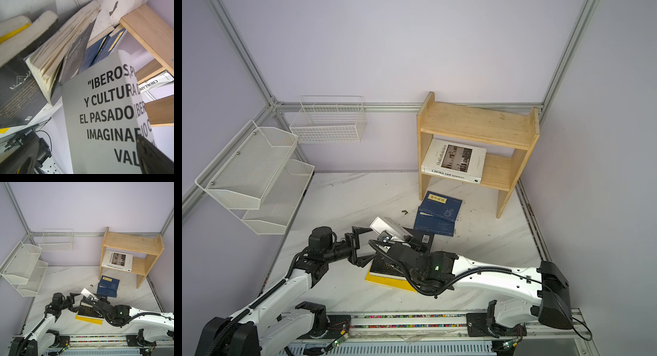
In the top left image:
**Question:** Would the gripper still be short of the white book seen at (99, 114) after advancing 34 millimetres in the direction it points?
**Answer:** yes

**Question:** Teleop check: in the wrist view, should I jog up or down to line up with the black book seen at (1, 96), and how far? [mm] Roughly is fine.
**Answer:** 30 millimetres up

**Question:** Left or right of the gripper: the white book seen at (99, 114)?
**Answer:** right

